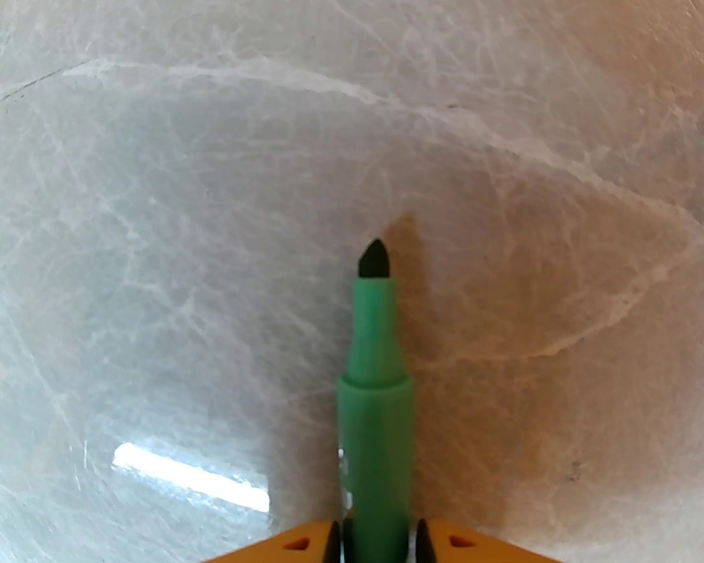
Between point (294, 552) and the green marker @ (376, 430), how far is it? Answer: about 2.9 centimetres
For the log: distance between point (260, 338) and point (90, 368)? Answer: about 4.8 centimetres
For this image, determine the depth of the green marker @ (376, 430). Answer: about 7.7 centimetres
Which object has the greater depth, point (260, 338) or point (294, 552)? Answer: point (260, 338)
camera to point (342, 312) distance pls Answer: about 8.9 centimetres
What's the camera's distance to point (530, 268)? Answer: about 8.6 centimetres
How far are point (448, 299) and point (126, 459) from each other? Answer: about 9.0 centimetres
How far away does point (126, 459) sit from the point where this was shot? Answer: about 9.5 centimetres
